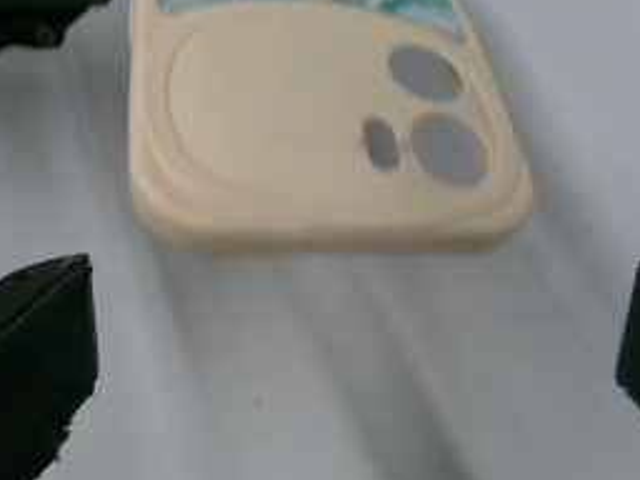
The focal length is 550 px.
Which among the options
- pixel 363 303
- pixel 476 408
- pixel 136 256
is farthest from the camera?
pixel 136 256

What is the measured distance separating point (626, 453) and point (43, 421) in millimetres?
157

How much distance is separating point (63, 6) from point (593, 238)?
18.2 cm

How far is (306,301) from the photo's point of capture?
0.643 feet

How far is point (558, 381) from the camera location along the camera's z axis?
169mm

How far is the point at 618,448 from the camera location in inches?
6.27

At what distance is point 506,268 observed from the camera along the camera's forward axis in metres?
0.187

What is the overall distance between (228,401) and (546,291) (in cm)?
11.3

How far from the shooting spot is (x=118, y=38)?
277 millimetres

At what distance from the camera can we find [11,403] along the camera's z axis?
0.062 m

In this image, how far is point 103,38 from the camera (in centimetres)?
28.0

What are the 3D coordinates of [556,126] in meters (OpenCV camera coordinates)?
(0.089, -0.043, 0.207)

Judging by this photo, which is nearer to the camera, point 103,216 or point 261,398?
point 261,398

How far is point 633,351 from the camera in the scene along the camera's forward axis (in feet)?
0.258

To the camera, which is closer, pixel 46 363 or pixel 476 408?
pixel 46 363

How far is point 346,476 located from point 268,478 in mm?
25

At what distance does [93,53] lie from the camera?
0.906 feet

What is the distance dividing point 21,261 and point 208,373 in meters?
0.104

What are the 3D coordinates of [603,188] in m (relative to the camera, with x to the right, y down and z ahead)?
(0.099, -0.018, 0.193)

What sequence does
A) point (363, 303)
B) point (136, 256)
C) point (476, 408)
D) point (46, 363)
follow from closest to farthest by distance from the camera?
point (46, 363) → point (476, 408) → point (363, 303) → point (136, 256)

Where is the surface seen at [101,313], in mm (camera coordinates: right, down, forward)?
(-86, 29, 210)

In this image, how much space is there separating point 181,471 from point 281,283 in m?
0.072

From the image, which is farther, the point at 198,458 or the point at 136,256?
the point at 136,256
